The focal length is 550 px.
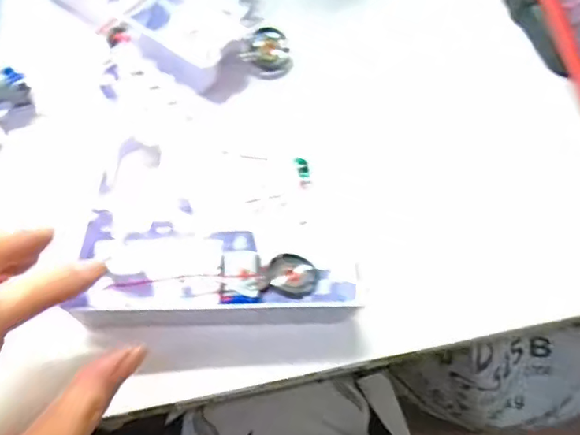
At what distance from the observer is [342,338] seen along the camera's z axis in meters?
0.277

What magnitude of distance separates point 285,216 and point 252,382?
8.4cm

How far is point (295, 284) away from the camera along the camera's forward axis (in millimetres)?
261

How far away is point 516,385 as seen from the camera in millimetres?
712

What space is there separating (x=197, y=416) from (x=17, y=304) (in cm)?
29.5

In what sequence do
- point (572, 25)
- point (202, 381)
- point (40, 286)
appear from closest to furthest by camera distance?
point (40, 286), point (202, 381), point (572, 25)

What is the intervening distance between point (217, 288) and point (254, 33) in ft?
0.523

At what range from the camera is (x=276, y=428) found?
434 mm

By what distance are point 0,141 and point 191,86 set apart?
10.9 cm

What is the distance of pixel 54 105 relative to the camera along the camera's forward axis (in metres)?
0.319

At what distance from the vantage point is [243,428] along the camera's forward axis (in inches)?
17.35

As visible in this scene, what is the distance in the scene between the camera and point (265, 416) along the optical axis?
44.3 centimetres

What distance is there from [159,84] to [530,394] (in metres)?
0.647

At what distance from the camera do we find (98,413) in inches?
8.36

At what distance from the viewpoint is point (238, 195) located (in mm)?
288

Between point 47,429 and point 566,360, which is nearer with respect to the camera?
point 47,429

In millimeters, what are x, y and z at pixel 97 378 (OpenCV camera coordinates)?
(-73, 61, 212)

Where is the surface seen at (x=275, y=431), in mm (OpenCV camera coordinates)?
(-11, 168, 432)

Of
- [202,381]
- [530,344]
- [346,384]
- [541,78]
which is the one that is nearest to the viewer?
[202,381]

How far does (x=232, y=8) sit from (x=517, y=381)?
23.83 inches

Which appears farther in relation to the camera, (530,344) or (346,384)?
(530,344)

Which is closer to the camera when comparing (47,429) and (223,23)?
(47,429)

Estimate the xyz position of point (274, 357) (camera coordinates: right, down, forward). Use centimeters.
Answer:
(-0.8, 7.1, 27.9)
